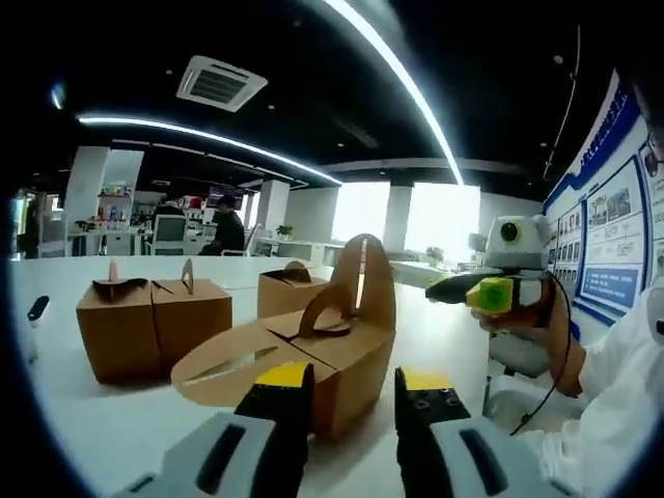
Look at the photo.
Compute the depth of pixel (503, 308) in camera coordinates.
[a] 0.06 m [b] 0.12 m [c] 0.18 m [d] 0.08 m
b
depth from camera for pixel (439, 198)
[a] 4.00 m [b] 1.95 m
a
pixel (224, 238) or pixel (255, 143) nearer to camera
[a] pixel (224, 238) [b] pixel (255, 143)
a
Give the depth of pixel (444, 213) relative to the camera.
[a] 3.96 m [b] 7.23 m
a
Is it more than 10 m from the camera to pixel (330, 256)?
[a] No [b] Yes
a
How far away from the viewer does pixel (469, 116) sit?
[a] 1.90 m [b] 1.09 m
a
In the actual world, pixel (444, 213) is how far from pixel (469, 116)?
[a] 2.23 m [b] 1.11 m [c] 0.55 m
a
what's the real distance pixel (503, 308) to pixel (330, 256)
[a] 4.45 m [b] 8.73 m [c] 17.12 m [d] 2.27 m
a
